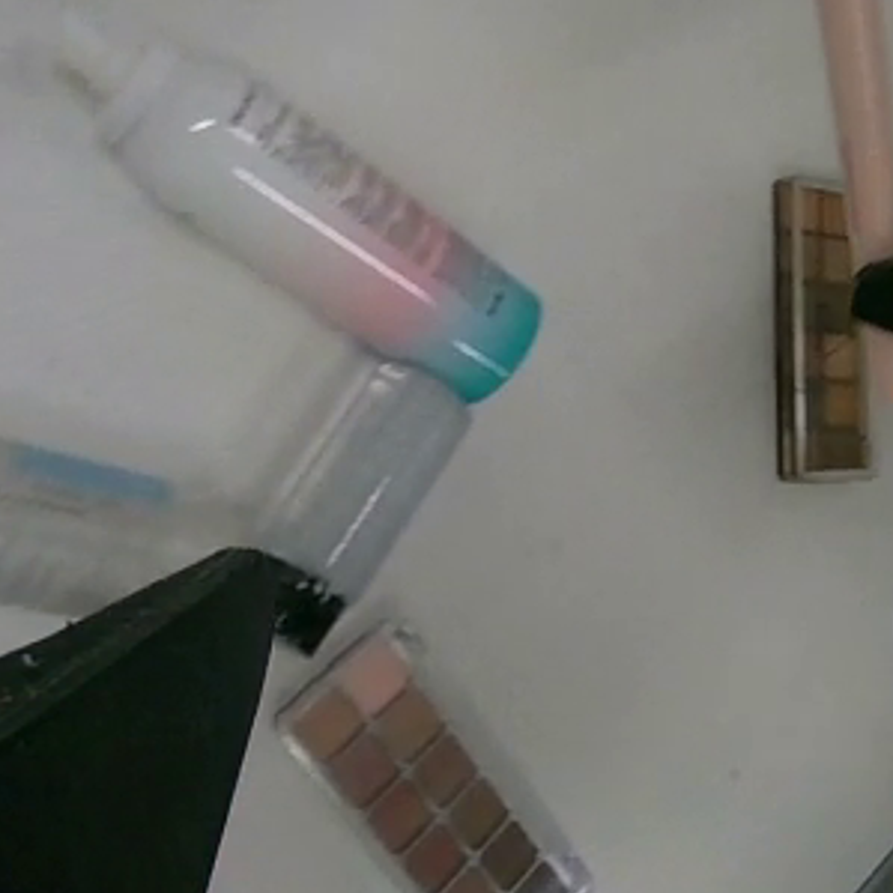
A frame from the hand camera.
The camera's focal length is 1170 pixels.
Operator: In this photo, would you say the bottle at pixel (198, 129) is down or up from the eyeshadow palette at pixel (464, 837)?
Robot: up
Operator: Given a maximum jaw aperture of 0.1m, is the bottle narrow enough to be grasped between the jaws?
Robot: Yes.
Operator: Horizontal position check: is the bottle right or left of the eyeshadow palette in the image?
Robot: left
